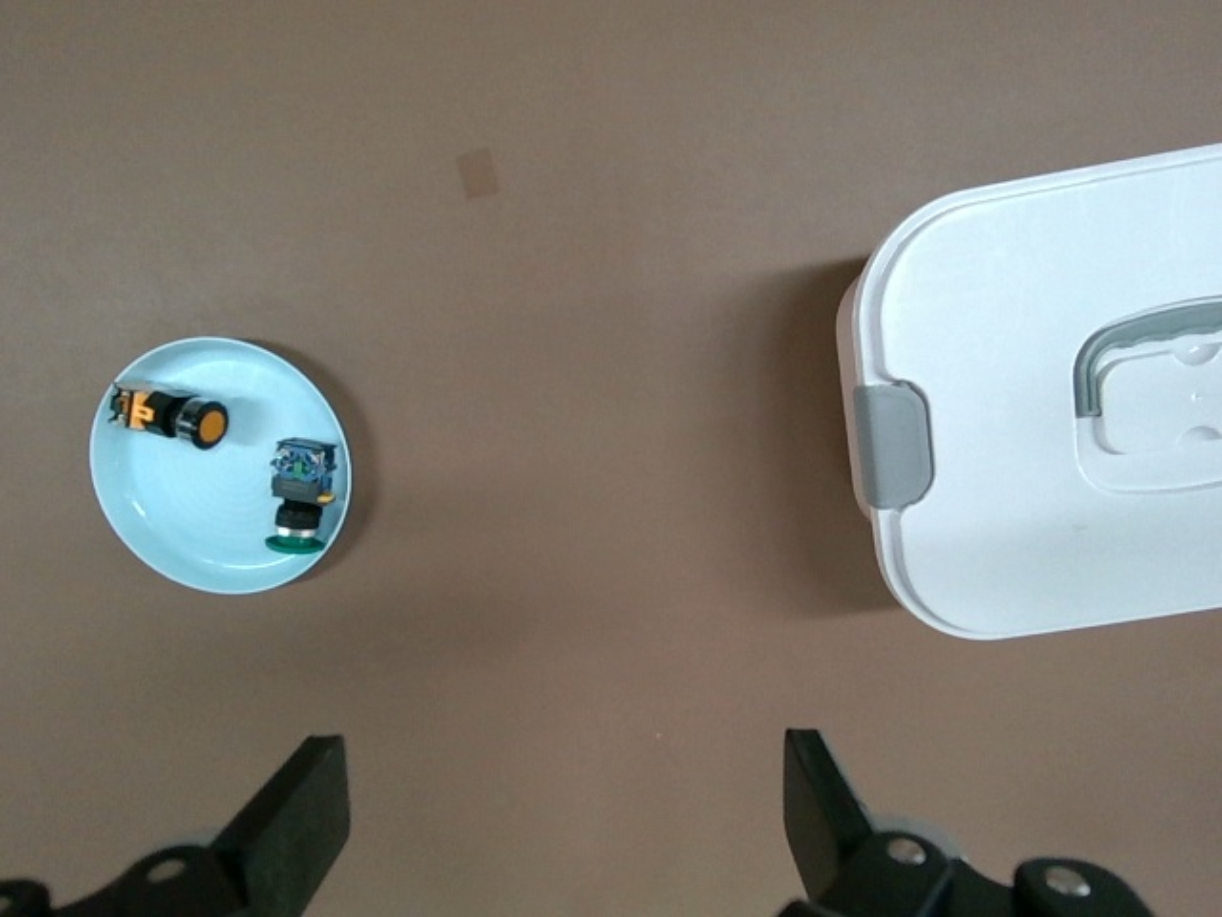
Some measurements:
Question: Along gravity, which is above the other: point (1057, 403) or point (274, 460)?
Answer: point (1057, 403)

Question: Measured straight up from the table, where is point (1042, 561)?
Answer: roughly 15.7 cm

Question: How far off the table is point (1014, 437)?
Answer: roughly 15.6 cm

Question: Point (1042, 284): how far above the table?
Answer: roughly 15.5 cm

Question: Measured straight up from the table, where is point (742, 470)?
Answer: roughly 0.0 cm

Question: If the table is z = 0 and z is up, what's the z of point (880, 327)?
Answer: roughly 15.4 cm

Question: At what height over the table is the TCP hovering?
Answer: roughly 37.8 cm

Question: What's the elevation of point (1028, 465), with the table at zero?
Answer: roughly 15.6 cm

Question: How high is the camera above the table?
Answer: roughly 52.8 cm

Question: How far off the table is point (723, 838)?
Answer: roughly 0.0 cm

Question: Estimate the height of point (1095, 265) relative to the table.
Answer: roughly 15.5 cm

